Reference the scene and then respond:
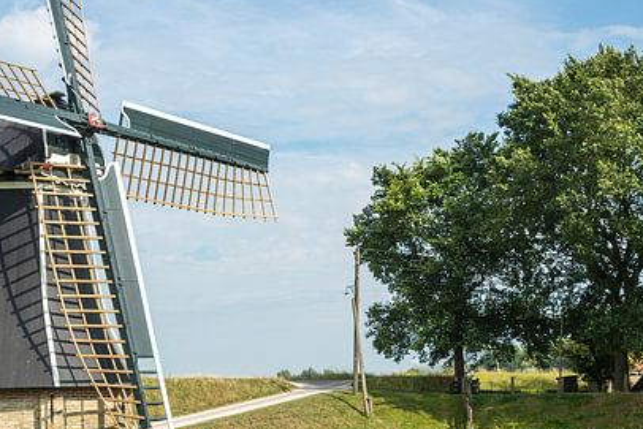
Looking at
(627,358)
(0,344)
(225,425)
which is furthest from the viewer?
(627,358)

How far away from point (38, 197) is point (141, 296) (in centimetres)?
337

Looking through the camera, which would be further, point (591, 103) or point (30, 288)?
point (591, 103)

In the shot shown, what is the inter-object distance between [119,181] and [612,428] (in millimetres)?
21283

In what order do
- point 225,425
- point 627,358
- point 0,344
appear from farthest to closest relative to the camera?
point 627,358, point 225,425, point 0,344

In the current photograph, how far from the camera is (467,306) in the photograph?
4353cm

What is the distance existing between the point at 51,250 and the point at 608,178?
73.8 feet

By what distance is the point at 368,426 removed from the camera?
127 feet

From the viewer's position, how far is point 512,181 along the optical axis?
4083 cm

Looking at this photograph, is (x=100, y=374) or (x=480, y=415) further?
(x=480, y=415)

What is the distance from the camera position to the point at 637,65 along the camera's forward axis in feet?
139

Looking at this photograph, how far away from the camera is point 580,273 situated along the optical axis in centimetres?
4261

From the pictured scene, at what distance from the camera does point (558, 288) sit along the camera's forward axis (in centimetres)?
4273

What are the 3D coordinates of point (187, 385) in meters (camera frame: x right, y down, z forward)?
(-5.71, 7.29, 43.19)

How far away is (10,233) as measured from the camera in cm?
2379

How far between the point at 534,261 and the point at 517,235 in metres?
1.48

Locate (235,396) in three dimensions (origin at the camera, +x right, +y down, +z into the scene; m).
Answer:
(-3.74, 7.90, 43.93)

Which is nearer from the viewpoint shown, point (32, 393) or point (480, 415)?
point (32, 393)

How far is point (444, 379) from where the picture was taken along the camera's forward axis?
157ft

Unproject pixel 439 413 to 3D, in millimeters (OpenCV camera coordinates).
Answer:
(4667, 7905, 40251)

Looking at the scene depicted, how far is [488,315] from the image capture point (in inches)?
1711

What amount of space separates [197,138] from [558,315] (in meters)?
21.6

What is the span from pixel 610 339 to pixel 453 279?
688cm
